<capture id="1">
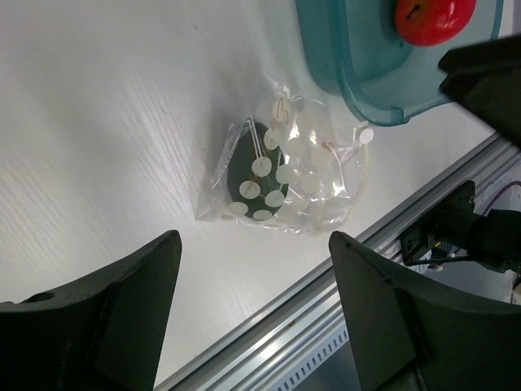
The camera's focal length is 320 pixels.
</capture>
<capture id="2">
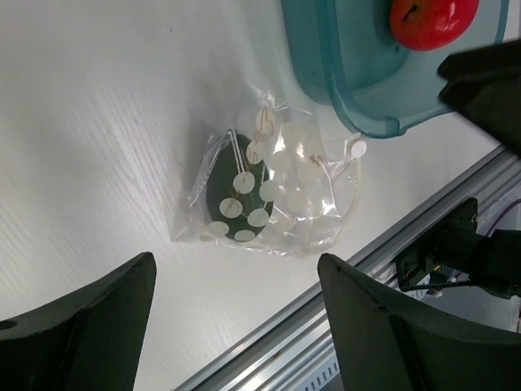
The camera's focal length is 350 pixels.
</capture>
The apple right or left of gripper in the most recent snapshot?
right
